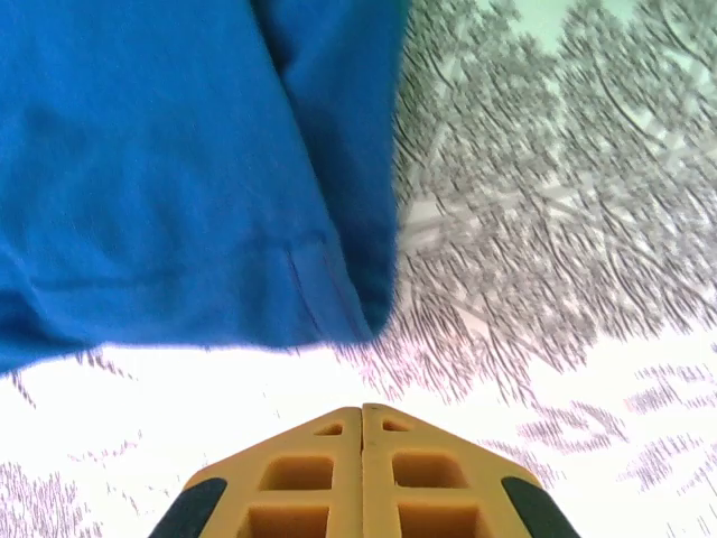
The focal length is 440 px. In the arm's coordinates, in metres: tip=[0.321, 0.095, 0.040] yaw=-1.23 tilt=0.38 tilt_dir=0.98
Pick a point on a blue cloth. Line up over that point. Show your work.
Blue cloth: pixel (197, 146)
Where the gripper would land: (386, 375)
Offset right in the image ≈ -0.047 m
Offset up in the image ≈ 0.061 m
Image right, in the arm's axes = (cos(yaw), sin(yaw)) = (cos(-1.23), sin(-1.23)) = (0.334, -0.942)
Image up, in the arm's axes = (-sin(yaw), cos(yaw)) = (0.942, 0.334)
Move = offset right × image right + offset up × image up = -0.047 × (0.334, -0.942) + 0.061 × (0.942, 0.334) = (0.042, 0.065) m
Goal = tip + move = (0.321, 0.095) + (0.042, 0.065) = (0.363, 0.160) m
Length of the move = √(0.042² + 0.065²) = 0.077 m
Lined up already (within 0.02 m)? 0.077 ≥ 0.02, so no
